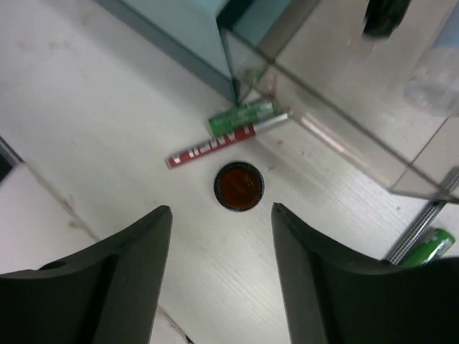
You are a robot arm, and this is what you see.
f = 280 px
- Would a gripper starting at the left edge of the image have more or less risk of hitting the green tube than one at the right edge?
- Less.
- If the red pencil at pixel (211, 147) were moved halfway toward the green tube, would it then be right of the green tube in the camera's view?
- No.
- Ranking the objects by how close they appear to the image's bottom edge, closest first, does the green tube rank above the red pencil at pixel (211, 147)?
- Yes.
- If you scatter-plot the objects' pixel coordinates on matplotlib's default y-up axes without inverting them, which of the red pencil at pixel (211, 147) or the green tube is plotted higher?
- The green tube.
